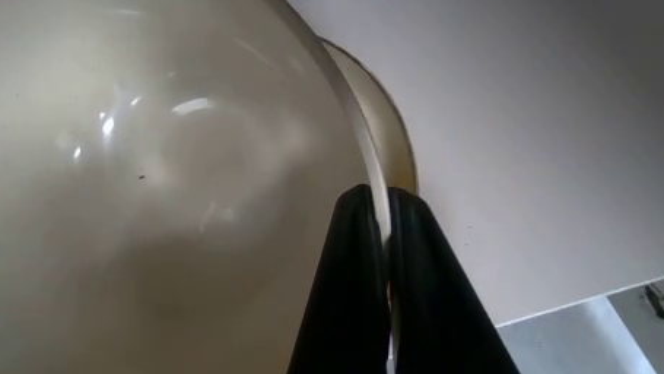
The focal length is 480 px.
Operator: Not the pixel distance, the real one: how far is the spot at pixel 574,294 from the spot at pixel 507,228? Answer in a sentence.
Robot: The actual distance between the spot at pixel 574,294 and the spot at pixel 507,228 is close to 3.6 cm.
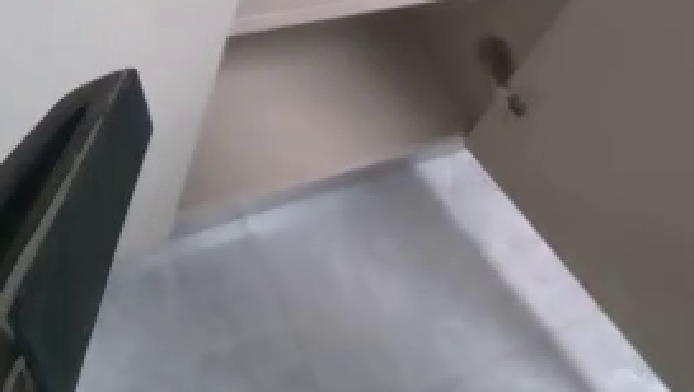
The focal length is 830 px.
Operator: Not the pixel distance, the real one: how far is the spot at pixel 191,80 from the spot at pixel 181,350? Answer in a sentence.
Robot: The actual distance between the spot at pixel 191,80 and the spot at pixel 181,350 is close to 40.5 cm.
